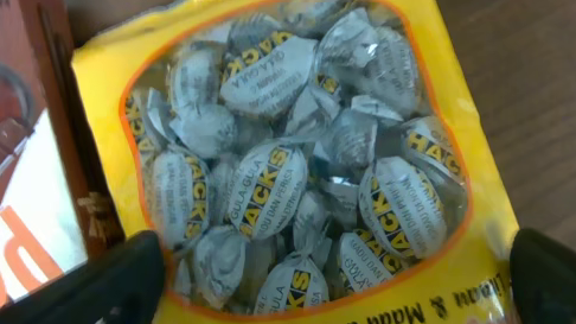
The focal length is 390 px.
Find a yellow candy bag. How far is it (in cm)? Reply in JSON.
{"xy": [282, 115], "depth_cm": 9.9}
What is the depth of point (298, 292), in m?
0.092
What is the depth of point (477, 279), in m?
0.090
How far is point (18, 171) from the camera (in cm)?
10.1
